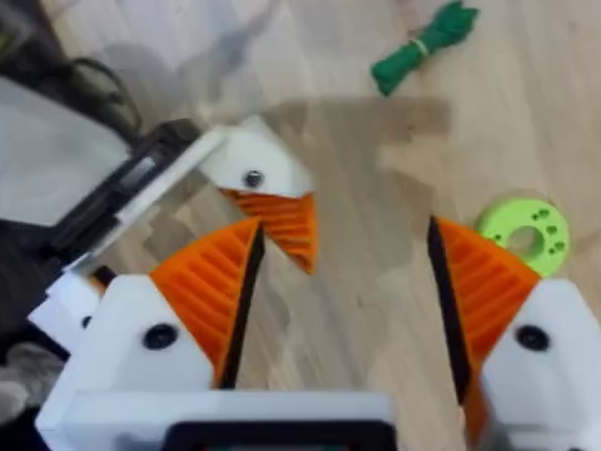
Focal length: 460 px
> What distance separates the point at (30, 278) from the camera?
About 146.8 cm
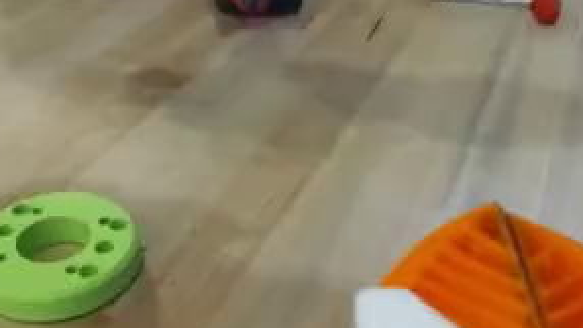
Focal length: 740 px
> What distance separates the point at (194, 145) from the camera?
About 52.2 cm
